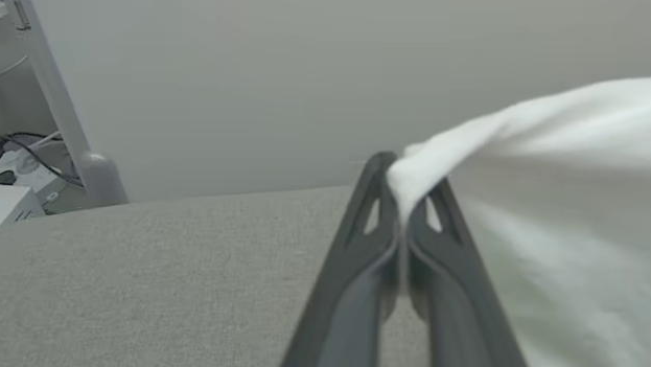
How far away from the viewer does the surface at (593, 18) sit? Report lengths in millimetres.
564
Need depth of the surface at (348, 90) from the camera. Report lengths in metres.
0.630
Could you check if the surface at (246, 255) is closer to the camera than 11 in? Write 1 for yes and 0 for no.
0
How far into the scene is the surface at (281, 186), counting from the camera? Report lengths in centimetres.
73.5
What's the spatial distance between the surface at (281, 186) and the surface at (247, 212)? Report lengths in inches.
11.4
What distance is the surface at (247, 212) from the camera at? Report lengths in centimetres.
44.6
